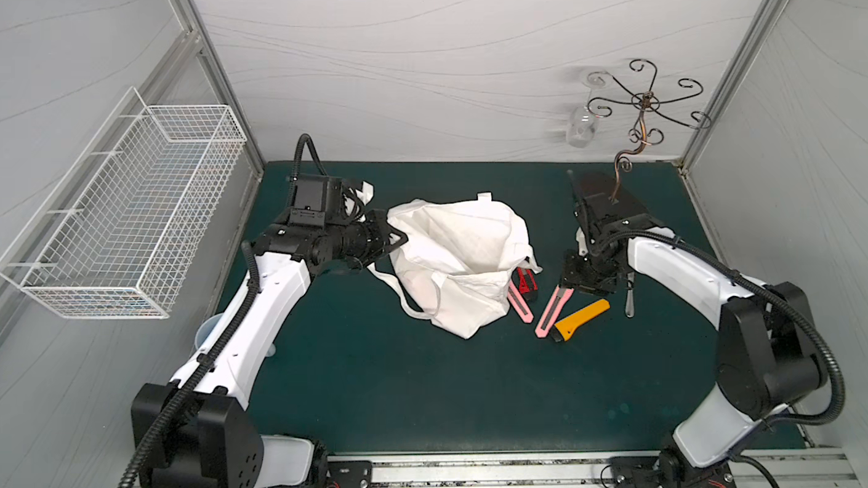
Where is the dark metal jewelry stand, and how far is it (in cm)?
(642, 98), 90.8 cm
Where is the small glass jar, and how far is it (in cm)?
(585, 121), 100.6 cm
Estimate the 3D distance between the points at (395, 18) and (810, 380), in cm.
89.2
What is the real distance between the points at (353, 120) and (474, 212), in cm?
49.5
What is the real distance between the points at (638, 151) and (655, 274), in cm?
43.6
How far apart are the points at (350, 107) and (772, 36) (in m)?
0.957
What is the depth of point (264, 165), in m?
1.256
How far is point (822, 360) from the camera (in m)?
0.424
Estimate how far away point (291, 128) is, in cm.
121.1
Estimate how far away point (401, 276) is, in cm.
97.6
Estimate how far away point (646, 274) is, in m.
0.641
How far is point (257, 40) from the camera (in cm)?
100.2
